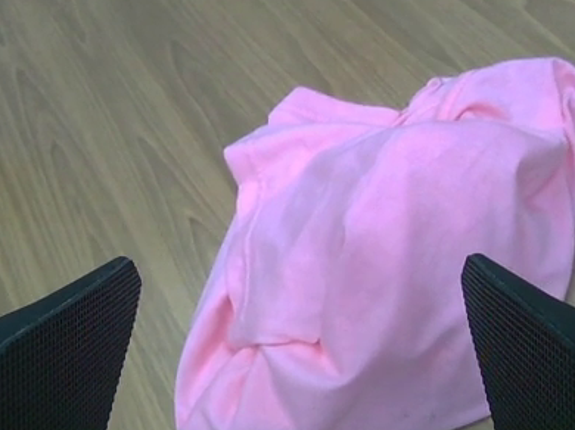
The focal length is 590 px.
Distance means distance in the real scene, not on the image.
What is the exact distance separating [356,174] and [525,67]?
127 millimetres

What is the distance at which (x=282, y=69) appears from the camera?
444 mm

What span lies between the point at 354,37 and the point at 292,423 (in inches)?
10.93

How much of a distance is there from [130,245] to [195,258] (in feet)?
0.19

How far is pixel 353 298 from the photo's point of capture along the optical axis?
0.27 metres

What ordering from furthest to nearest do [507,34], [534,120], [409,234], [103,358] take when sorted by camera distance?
[507,34] → [534,120] → [409,234] → [103,358]

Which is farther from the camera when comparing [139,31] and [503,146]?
[139,31]

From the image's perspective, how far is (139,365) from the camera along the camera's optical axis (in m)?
0.39

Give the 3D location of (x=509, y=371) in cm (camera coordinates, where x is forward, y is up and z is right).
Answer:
(11.4, -3.1, 4.4)

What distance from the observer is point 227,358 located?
35.7 cm

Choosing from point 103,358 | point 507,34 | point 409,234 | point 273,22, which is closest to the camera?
point 103,358

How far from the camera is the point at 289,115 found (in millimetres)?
401

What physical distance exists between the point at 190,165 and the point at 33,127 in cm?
18.6

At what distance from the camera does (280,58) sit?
0.45 m

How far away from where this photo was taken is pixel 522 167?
26.7cm

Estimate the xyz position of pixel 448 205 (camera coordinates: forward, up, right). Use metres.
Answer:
(0.264, 0.004, 0.074)

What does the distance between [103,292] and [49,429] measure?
0.106 feet

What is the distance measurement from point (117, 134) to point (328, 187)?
25.0cm

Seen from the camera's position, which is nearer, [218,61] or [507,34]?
[507,34]

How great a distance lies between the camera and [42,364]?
0.10 m

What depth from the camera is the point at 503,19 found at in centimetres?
38.6

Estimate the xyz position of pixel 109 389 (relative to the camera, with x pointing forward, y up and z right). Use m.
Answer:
(0.134, -0.039, -0.040)

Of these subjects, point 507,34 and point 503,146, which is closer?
point 503,146
